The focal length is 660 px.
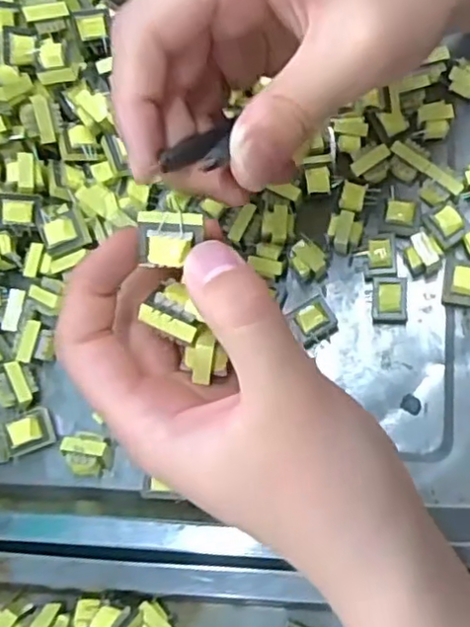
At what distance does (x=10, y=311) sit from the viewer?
1.059ft

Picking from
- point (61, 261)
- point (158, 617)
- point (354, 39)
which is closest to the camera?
point (354, 39)

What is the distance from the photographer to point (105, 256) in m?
0.209

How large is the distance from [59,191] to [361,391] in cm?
17.1

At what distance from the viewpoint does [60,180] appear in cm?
32.7

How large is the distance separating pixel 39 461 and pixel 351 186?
0.197m

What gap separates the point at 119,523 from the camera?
28.9 centimetres

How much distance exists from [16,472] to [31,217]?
0.386 ft

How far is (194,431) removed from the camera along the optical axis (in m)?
0.203

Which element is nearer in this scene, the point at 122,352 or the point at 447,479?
the point at 122,352

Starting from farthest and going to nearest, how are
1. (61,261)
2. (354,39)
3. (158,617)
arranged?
1. (61,261)
2. (158,617)
3. (354,39)

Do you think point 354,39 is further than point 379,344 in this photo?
No

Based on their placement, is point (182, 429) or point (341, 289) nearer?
point (182, 429)

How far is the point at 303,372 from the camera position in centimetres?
19.1

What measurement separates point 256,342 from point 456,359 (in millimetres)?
149

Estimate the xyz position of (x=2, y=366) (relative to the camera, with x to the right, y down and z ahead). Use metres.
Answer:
(-0.104, 0.024, 0.317)

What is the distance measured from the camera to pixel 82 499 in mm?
307

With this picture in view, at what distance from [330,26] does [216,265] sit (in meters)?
0.081

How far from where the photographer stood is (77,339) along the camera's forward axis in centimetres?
20.9

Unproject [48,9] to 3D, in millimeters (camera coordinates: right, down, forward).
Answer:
(-86, -143, 320)

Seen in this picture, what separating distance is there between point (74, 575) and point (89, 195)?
0.165 meters

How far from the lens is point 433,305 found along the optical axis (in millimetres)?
308

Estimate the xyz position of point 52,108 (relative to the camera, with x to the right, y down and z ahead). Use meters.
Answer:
(-0.083, -0.095, 0.315)
